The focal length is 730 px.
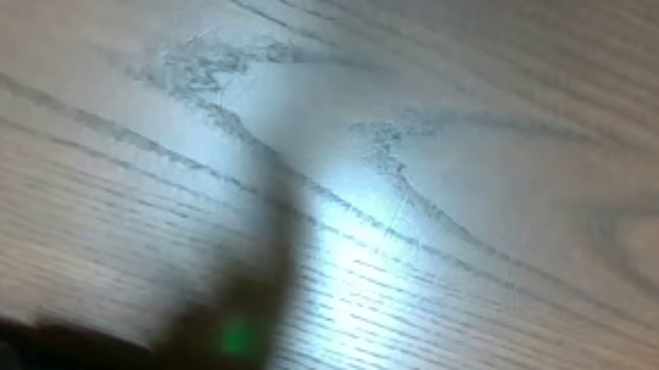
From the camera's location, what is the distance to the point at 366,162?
340mm

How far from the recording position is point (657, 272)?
0.352 metres

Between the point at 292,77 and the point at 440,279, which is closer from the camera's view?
the point at 292,77

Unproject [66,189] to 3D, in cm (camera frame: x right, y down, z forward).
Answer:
(-12.7, 0.2, 36.2)

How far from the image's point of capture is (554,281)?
0.360m

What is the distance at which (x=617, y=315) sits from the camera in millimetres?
365

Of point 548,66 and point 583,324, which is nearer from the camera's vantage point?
point 548,66

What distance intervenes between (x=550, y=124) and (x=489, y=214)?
0.053m

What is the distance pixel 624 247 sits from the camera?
1.140 ft

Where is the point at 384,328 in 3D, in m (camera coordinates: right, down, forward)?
(0.029, 0.073, 0.382)

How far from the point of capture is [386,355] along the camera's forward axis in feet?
1.278

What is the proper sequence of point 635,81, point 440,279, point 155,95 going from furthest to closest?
point 440,279
point 155,95
point 635,81

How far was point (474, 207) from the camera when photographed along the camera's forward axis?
34.5cm

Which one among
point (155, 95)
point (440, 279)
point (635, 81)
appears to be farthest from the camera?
point (440, 279)

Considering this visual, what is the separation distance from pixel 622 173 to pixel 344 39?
0.142 metres

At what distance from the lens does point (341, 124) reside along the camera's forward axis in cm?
33.2

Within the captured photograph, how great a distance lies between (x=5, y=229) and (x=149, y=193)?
7.9 centimetres

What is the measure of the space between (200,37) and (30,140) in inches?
3.95

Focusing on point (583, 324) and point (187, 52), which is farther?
point (583, 324)

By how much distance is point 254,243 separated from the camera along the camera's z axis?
365 mm

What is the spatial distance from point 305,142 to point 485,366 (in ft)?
0.512

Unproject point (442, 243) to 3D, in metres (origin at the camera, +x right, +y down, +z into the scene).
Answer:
(0.055, 0.028, 0.356)

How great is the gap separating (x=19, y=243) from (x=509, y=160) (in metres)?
0.247
